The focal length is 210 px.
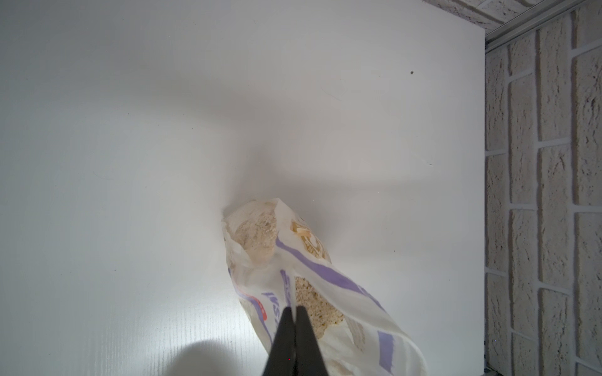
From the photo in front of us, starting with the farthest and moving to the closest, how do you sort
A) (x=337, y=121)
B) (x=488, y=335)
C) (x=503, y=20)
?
1. (x=488, y=335)
2. (x=503, y=20)
3. (x=337, y=121)

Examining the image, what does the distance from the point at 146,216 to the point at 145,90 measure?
13.7cm

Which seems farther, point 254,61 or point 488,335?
point 488,335

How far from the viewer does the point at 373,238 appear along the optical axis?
35.0 cm

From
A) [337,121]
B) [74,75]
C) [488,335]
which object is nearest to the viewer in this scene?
[74,75]

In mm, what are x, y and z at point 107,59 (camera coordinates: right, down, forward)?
(-208, -137, 231)

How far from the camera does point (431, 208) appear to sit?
0.397 metres

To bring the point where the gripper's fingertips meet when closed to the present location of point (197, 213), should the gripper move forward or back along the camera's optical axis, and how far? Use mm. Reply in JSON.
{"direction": "forward", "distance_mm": 165}

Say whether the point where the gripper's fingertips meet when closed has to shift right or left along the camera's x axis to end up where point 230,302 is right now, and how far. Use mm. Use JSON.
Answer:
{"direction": "left", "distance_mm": 85}

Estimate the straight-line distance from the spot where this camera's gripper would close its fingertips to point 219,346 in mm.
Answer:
239

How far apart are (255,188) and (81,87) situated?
0.682 ft

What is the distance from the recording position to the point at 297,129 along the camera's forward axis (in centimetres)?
30.6

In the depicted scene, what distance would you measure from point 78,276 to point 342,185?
0.333 metres

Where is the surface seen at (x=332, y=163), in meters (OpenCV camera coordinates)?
(0.054, -0.042, 0.325)

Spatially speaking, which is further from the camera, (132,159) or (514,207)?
(514,207)

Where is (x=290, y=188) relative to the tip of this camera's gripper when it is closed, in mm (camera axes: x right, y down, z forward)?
(-9, -55, 206)

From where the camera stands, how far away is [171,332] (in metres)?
0.250

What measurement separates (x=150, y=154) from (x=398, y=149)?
37.1 centimetres

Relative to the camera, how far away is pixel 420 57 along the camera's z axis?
0.392 meters

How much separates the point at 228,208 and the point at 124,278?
0.131 meters

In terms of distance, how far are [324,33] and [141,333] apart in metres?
0.446

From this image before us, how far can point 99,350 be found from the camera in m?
0.226

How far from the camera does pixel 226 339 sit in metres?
0.271

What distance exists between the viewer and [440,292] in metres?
0.403

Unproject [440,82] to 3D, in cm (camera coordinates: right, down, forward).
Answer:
(27.8, -19.9, 40.9)

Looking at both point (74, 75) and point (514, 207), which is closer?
point (74, 75)

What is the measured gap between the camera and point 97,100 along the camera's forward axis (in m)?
0.228
